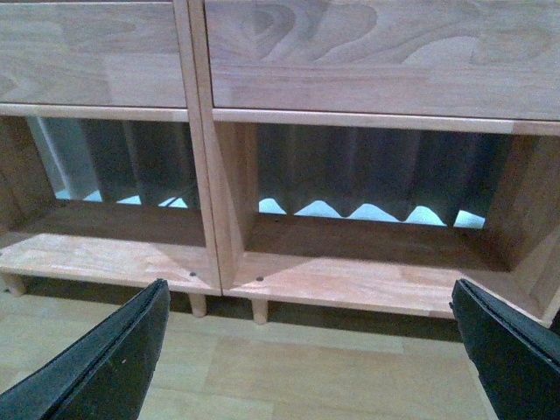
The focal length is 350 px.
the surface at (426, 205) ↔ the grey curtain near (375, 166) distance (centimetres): 16.8
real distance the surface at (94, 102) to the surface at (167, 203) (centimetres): 45.4
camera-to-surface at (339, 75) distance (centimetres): 44.7
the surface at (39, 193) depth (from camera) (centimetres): 93.4
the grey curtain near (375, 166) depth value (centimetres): 85.4
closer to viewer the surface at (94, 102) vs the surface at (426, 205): surface at (94, 102)
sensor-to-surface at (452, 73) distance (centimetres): 42.8
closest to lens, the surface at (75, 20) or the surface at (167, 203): surface at (75, 20)
